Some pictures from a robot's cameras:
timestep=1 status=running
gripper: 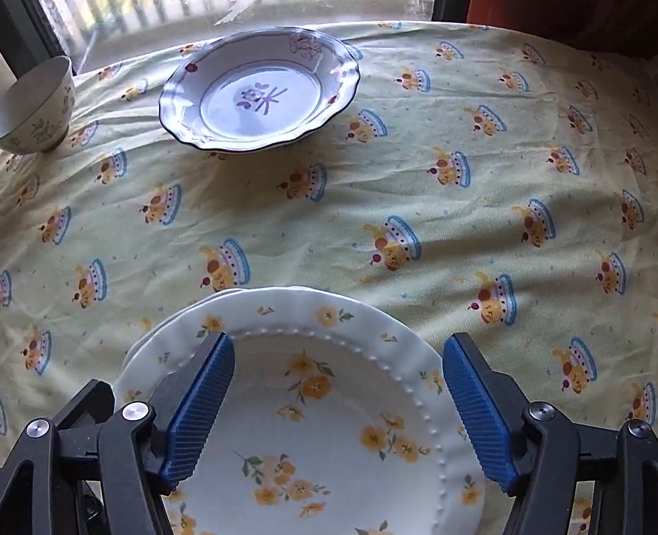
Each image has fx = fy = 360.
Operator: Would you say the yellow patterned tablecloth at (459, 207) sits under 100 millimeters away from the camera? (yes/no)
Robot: No
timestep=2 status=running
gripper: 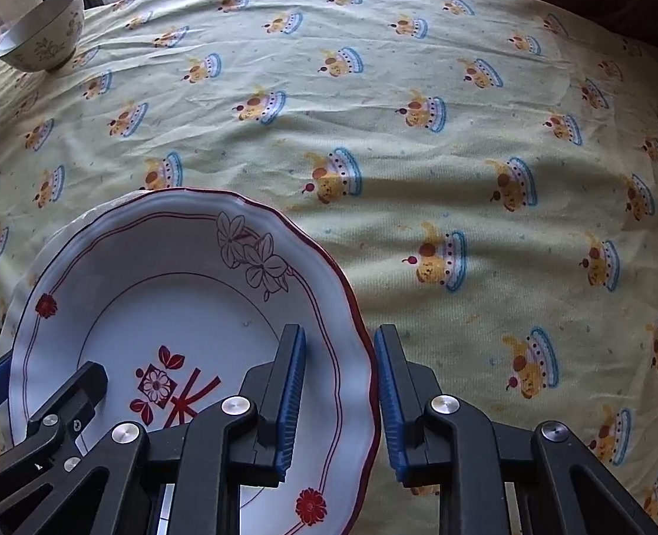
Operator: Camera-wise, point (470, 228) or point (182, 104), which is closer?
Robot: Point (470, 228)
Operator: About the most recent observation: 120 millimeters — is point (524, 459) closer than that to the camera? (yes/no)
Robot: Yes
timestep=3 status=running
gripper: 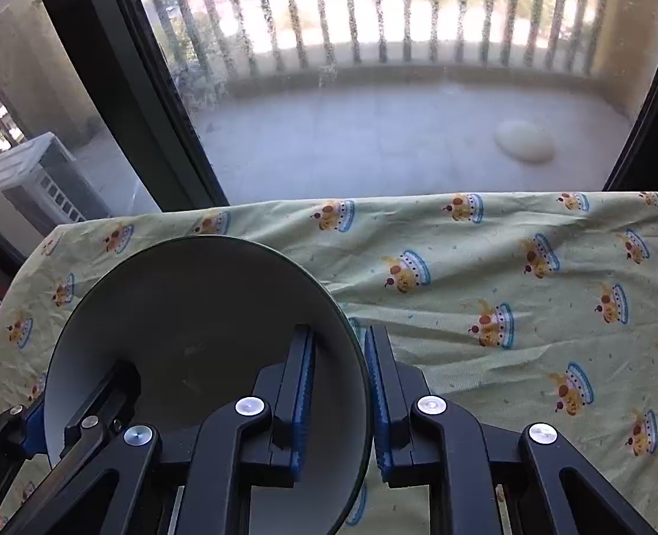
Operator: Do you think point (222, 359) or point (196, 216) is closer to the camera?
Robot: Point (222, 359)
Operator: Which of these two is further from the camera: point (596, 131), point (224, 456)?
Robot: Point (596, 131)
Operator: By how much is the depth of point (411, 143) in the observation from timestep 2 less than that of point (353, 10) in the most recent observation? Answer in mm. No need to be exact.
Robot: 122 millimeters
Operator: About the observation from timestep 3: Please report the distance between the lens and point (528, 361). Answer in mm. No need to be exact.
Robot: 227 millimeters
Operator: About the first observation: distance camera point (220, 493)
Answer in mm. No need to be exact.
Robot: 163 millimeters
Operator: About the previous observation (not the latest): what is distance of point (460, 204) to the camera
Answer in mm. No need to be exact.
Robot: 205 millimeters
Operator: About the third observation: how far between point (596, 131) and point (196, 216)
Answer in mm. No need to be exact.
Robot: 581 millimeters
